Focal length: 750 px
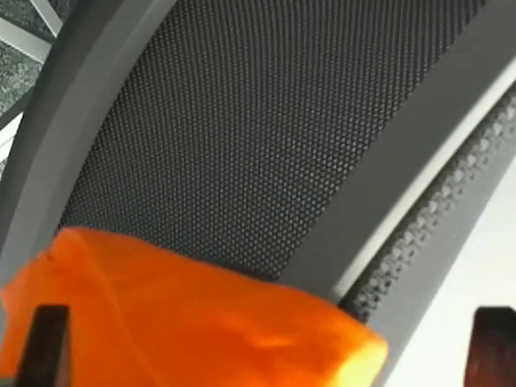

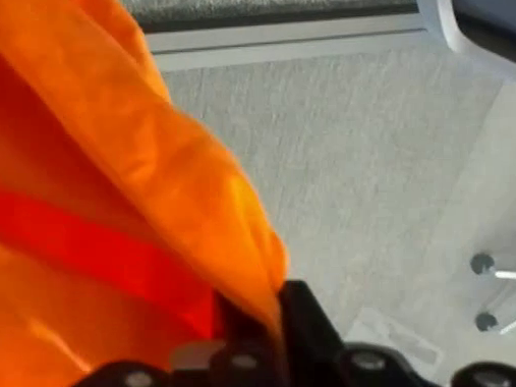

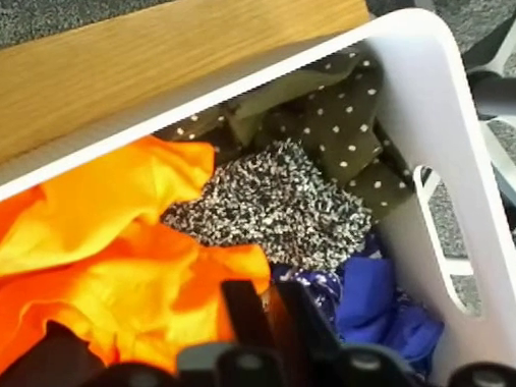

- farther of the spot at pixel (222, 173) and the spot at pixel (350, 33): The spot at pixel (222, 173).
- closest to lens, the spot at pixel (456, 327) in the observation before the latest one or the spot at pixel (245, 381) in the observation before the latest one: The spot at pixel (245, 381) in the observation before the latest one.
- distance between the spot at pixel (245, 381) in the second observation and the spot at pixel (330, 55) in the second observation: 175.9 cm.
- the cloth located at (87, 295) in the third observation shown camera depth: 39.9 cm.
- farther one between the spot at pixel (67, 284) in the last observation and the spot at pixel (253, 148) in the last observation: The spot at pixel (253, 148) in the last observation.
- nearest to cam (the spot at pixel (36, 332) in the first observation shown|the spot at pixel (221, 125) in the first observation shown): The spot at pixel (36, 332) in the first observation shown.
